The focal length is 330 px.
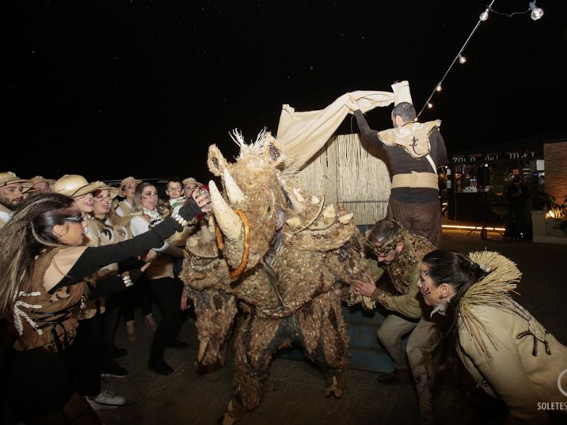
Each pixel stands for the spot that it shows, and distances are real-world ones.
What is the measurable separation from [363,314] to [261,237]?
2154 mm

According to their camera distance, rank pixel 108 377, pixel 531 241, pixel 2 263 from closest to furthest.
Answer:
pixel 2 263 → pixel 108 377 → pixel 531 241

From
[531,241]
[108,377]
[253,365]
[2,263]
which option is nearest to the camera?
[2,263]

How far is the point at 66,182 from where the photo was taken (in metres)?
3.83

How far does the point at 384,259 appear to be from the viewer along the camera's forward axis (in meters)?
2.87

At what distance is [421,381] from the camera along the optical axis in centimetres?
271

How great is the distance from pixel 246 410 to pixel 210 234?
5.46ft

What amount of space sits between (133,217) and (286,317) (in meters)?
2.29

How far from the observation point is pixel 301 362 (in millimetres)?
3864

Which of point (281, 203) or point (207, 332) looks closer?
point (281, 203)

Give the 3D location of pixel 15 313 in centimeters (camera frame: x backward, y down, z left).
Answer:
(-199, 59, 155)

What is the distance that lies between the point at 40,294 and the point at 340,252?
2.12 m

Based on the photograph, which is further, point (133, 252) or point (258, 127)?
point (258, 127)

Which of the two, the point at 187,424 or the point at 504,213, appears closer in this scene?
the point at 187,424

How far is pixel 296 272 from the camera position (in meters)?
2.62

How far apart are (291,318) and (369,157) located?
2157 mm

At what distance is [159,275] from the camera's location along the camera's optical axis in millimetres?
3969

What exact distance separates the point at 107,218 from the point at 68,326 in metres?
2.52

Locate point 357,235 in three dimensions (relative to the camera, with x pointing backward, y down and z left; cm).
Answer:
(-293, 20, -67)

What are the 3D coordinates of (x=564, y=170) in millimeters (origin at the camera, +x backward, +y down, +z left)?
(-10140, -1348, -8999)

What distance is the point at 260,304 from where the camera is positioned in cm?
268

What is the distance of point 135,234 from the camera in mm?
3954

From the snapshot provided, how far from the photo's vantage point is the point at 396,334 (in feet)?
10.4
